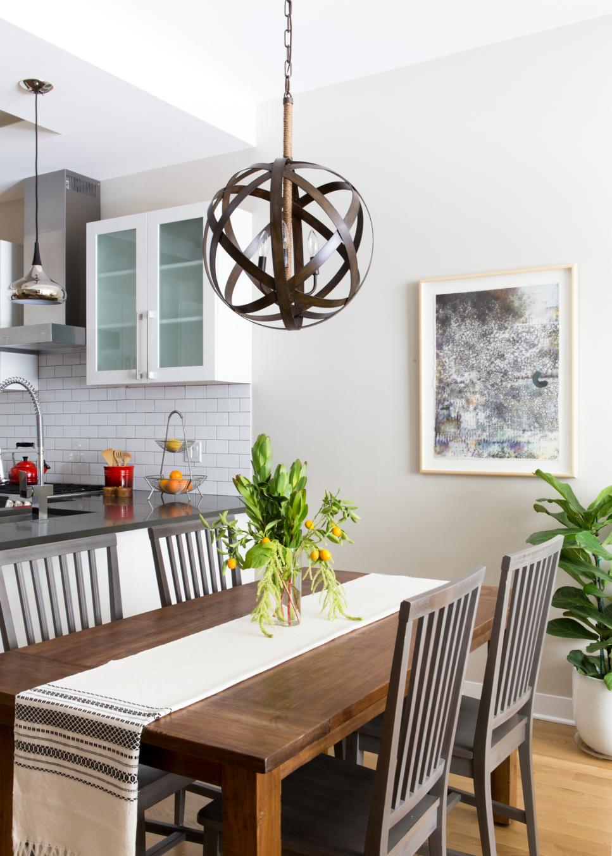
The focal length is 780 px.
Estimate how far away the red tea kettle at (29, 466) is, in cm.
444.1
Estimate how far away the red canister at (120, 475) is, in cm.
418.8
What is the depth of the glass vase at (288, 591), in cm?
207.8
